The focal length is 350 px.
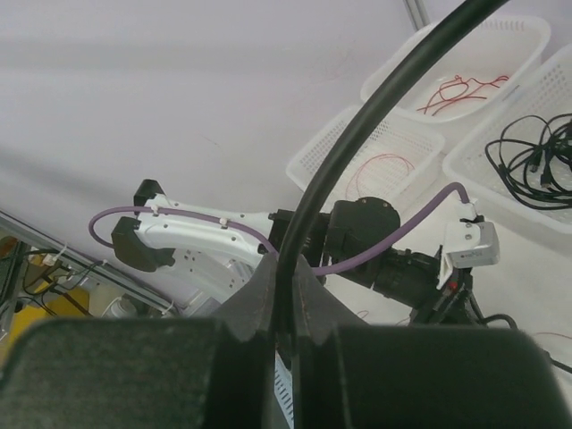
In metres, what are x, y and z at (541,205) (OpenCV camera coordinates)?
(0.437, -0.024, 0.594)

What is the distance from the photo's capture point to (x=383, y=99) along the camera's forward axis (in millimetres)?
90

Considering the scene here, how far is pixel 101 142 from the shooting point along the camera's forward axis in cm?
74.1

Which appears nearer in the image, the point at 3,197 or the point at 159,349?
the point at 159,349

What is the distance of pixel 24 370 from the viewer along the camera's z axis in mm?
31

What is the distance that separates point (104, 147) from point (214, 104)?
10.14 inches

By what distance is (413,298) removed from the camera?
0.388 m

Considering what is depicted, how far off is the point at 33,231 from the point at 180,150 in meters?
0.368

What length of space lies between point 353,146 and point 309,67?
82.7 centimetres

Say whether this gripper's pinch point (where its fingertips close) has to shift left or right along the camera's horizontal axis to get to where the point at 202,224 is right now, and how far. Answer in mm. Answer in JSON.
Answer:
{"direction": "left", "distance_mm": 105}

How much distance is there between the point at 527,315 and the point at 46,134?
0.920m

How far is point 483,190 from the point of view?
1.846ft

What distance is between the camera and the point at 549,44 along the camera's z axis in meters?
0.676

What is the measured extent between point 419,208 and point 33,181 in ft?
2.671

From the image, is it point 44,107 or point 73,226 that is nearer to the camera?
point 44,107

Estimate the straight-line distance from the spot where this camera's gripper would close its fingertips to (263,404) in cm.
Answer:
8.5

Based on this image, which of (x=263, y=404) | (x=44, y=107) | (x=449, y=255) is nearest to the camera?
(x=263, y=404)

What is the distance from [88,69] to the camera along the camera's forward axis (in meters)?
0.671

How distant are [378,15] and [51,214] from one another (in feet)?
2.953

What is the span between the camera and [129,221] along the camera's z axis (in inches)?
17.83

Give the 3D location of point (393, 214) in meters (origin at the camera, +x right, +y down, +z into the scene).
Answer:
(0.108, -0.004, 0.354)

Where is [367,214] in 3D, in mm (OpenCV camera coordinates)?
(83, -5, 357)

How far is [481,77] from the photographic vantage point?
2.770ft

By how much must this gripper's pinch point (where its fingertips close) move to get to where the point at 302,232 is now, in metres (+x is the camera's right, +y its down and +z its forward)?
(0.006, -0.013, -0.039)

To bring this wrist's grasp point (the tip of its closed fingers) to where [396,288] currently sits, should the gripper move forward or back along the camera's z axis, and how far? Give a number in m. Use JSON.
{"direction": "forward", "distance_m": 0.242}

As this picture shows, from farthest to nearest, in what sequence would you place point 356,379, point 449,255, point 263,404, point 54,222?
point 54,222, point 449,255, point 263,404, point 356,379
